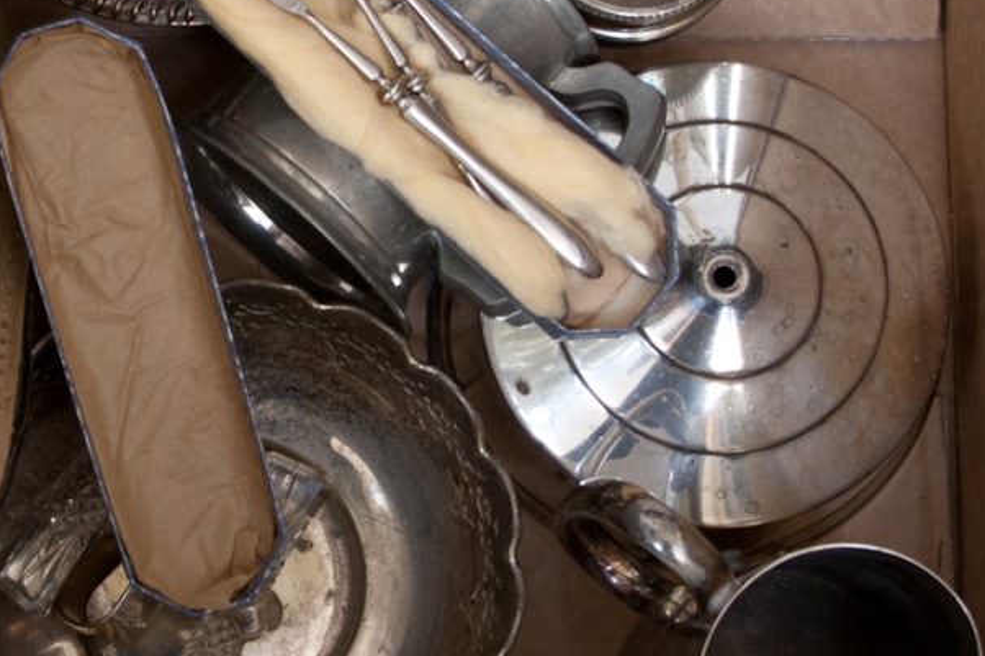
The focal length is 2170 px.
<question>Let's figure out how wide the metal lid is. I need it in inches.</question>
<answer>6.0 inches.</answer>
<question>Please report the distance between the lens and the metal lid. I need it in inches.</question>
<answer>28.8 inches.</answer>
